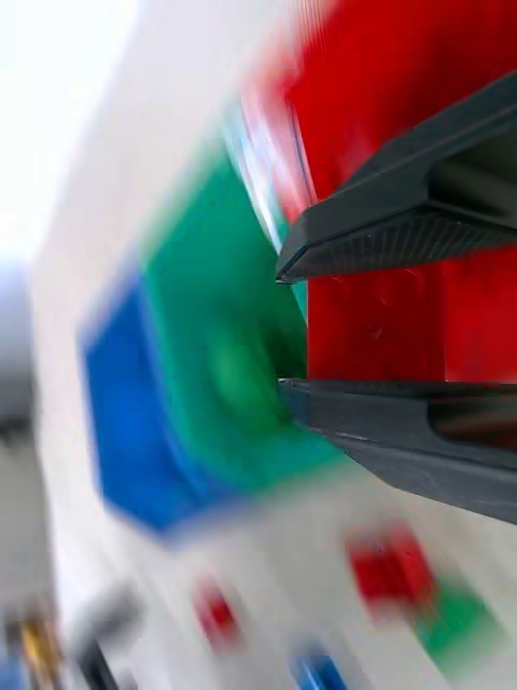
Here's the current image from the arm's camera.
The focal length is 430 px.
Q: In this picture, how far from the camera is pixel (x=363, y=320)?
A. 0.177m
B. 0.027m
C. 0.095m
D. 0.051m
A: C.
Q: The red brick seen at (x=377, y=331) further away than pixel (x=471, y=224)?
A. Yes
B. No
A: A.
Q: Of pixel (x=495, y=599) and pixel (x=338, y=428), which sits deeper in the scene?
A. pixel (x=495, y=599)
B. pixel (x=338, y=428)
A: A.
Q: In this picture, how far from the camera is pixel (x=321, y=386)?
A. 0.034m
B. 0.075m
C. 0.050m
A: B.
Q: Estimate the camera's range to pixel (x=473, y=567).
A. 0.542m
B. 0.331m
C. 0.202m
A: C.
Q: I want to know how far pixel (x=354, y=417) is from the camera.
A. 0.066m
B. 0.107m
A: A.
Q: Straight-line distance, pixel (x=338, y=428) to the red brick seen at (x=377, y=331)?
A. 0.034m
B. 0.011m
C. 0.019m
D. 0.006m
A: A.
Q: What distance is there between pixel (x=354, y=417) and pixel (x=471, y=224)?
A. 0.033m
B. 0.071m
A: A.
